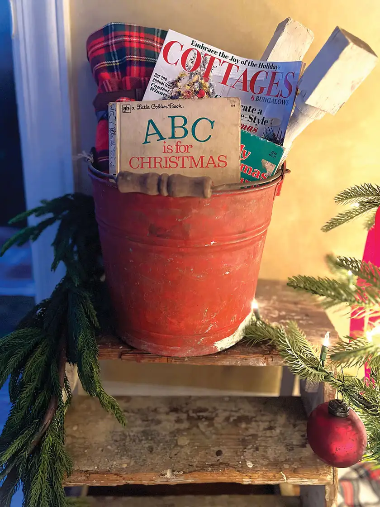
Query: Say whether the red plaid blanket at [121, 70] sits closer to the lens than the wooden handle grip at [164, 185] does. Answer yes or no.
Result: No.
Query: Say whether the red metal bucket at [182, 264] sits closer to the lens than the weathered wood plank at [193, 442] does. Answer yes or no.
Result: Yes.
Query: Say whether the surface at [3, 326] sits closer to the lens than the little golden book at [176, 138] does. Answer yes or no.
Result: No.
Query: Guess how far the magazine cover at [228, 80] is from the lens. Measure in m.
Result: Close to 0.743m.
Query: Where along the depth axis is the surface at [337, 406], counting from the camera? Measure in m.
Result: About 0.750m from the camera.
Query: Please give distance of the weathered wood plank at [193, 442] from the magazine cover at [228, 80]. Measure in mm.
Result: That's roughly 561mm.
